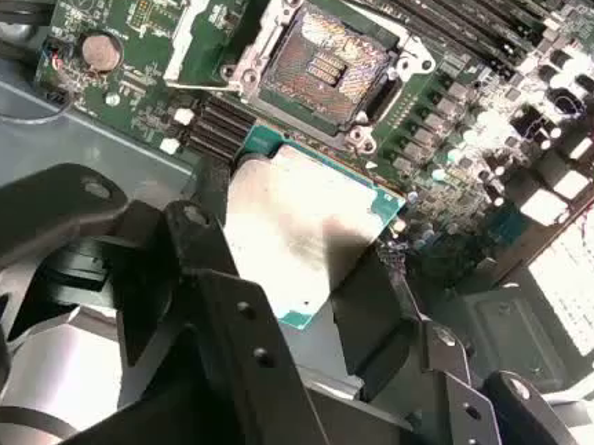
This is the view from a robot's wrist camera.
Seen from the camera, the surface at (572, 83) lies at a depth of 31.9 cm.
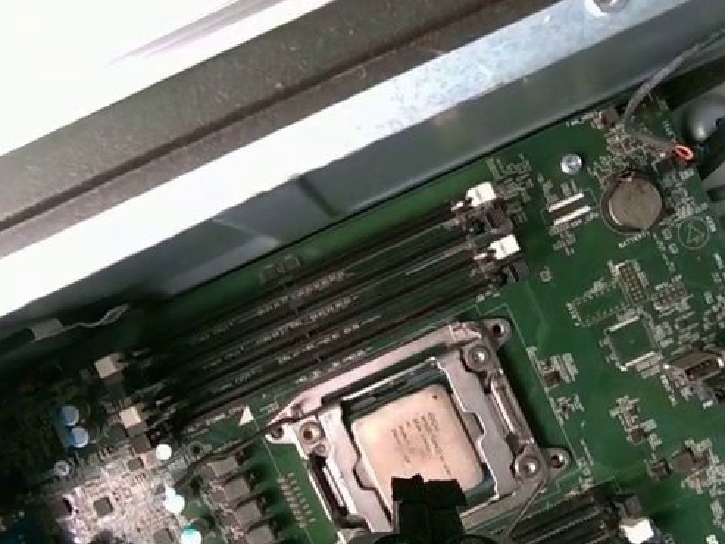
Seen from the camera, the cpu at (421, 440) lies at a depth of 21.5 cm.
